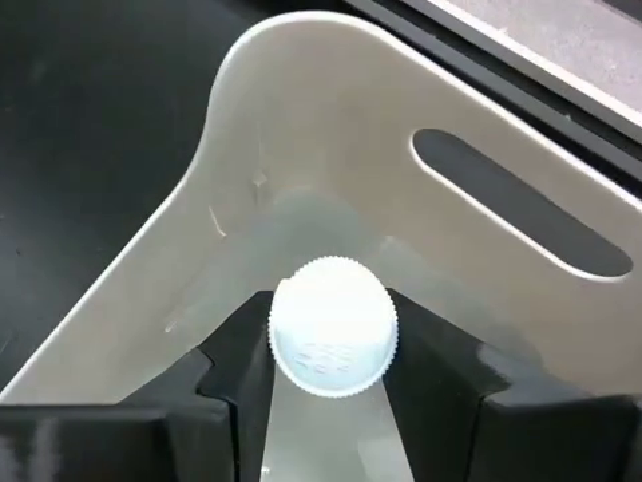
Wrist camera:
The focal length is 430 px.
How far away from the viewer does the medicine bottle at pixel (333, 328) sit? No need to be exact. 9 cm
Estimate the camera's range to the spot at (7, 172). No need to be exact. 16 cm
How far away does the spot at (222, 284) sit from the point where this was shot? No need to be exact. 16 cm
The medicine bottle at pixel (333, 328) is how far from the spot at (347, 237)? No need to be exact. 7 cm
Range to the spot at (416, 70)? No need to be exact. 9 cm
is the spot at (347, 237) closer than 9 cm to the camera no
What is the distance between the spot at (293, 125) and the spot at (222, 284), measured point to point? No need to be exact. 7 cm
